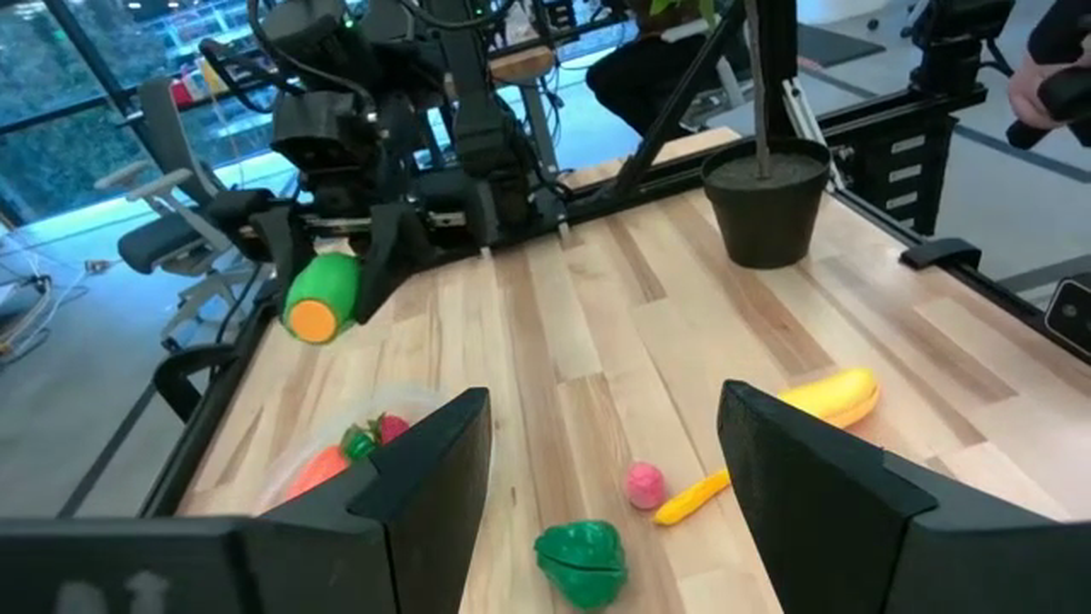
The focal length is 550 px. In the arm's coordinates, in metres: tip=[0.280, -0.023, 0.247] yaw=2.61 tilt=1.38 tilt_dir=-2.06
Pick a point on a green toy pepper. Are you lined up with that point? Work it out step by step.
Green toy pepper: at (582, 553)
Going straight down, the gripper lands: below the picture
Offset right in the picture ≈ -0.042 m
Offset up in the picture ≈ 0.116 m
Picture right, in the arm's axes = (cos(yaw), sin(yaw)) = (cos(2.61), sin(2.61)) = (-0.862, 0.507)
Picture up, in the arm's axes = (-sin(yaw), cos(yaw)) = (-0.507, -0.862)
Move = offset right × picture right + offset up × picture up = -0.042 × (-0.862, 0.507) + 0.116 × (-0.507, -0.862) = (-0.023, -0.121) m
Target = tip + move = (0.280, -0.023) + (-0.023, -0.121) = (0.257, -0.144) m
Distance to move = √((-0.023)² + (-0.121)²) = 0.123 m
Lined up (within 0.02 m)? 0.123 ≥ 0.02, so no
